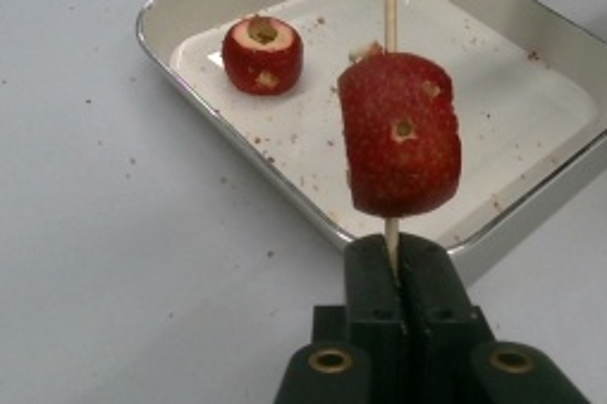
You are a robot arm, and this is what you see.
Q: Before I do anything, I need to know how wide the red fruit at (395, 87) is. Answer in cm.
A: 1.8 cm.
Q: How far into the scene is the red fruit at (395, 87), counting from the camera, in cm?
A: 7.8 cm.
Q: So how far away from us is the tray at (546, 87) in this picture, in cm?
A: 21.3 cm.
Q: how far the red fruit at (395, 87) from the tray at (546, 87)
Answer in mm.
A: 162 mm.
